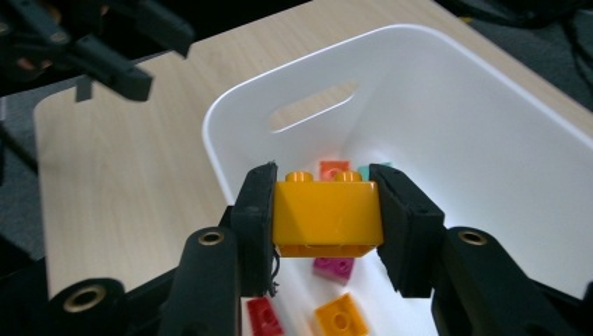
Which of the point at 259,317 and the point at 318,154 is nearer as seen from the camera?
the point at 259,317

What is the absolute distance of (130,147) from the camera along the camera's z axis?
1.181ft

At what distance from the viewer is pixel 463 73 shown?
208 millimetres

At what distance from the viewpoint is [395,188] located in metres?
0.08

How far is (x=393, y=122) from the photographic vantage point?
0.29 m

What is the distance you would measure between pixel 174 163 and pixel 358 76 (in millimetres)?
226

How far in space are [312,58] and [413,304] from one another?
214mm

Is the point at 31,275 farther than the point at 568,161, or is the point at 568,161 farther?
the point at 31,275

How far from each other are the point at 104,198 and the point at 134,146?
0.07 metres

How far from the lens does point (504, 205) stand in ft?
0.74

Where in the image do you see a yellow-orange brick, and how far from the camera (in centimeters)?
[326, 216], 8.1 centimeters

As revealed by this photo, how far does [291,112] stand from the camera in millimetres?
376

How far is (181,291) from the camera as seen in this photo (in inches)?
2.03

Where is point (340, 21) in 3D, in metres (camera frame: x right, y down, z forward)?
(0.069, -0.224, 0.465)

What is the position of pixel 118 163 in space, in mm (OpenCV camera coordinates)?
(-206, -5, 350)

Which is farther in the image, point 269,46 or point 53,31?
point 269,46

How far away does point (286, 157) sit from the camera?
0.917 feet

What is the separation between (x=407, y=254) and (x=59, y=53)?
0.638ft
